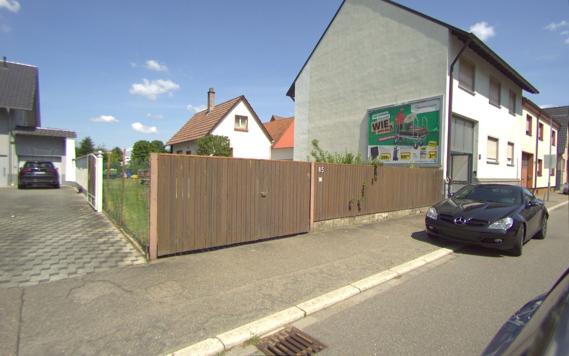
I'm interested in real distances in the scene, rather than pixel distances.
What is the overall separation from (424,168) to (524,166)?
41.3 feet

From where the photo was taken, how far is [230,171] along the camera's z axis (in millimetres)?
5497

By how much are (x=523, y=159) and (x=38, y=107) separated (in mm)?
41665

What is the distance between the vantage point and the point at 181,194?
4906 mm

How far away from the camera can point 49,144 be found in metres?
21.9

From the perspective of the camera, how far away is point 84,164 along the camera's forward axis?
162 ft

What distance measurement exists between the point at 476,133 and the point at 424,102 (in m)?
4.21

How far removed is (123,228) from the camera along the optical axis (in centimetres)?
657

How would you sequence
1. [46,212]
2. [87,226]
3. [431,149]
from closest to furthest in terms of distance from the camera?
[87,226]
[46,212]
[431,149]

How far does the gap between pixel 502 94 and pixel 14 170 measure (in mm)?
31944

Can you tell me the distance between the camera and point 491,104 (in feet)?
51.0

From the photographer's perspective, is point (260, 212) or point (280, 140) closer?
point (260, 212)

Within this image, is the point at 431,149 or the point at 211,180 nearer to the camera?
the point at 211,180

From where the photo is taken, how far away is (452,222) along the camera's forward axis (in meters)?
6.04

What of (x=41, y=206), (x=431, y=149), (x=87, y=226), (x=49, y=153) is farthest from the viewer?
(x=49, y=153)

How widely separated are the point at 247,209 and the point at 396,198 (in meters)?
5.80

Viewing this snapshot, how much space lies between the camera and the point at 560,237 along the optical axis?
7188 millimetres

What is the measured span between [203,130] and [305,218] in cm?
1515

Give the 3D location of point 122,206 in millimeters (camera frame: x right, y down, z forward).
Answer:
(-3605, 698, 6702)

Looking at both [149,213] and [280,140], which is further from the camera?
[280,140]

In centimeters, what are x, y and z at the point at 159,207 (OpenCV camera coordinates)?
(-191, 50, 464)

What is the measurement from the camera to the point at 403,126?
13563mm

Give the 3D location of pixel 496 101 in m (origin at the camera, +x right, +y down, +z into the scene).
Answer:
(11.65, -3.79, 15.88)
